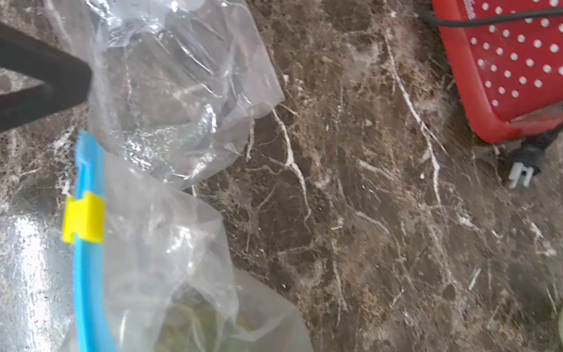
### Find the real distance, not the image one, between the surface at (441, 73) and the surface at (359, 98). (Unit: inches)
4.5 inches.

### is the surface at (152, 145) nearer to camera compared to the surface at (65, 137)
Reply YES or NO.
YES.

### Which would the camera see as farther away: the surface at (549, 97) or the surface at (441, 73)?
The surface at (441, 73).

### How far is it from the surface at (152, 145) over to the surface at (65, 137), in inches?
4.6 inches.

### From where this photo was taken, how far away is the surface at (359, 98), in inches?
17.3 inches.

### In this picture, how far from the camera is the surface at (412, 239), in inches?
16.7 inches.

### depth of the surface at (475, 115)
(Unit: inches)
17.4 inches.

